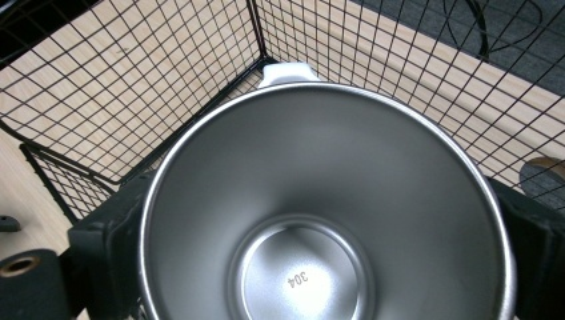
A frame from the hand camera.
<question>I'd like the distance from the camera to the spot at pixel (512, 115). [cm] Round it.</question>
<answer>26 centimetres</answer>
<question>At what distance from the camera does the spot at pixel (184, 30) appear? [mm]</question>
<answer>354 millimetres</answer>
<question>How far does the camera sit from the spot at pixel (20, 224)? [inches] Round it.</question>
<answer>11 inches</answer>
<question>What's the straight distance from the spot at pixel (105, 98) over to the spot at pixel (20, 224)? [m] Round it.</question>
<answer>0.15 metres</answer>
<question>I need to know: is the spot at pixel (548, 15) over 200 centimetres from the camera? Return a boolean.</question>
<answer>False</answer>
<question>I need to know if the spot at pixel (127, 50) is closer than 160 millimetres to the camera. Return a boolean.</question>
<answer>False</answer>
